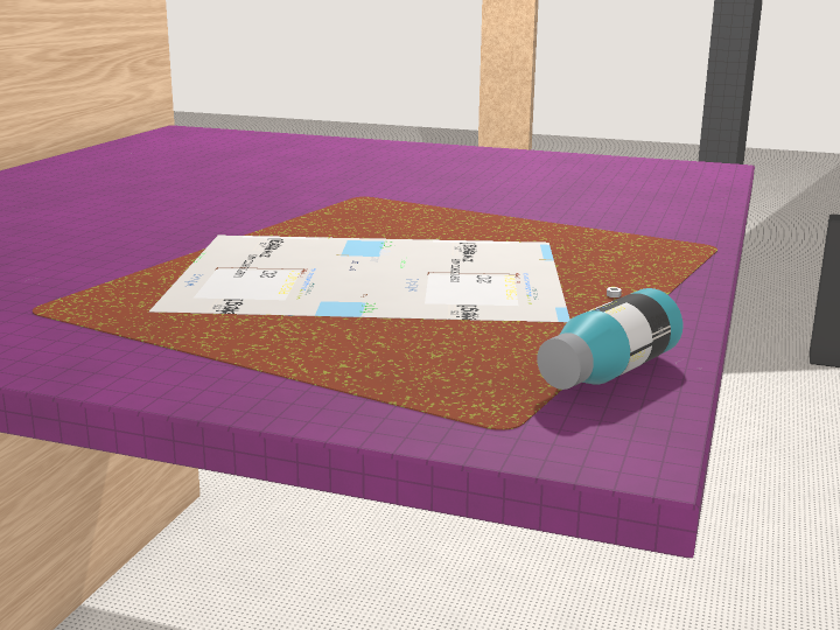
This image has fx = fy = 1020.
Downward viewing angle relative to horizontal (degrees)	19
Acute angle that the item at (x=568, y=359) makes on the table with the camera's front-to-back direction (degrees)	43
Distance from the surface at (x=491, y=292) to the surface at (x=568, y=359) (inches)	8
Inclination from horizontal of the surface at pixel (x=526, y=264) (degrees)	0
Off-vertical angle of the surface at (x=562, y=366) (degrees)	0
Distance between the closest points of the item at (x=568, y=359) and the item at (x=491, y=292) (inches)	2
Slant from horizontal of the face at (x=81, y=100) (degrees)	90
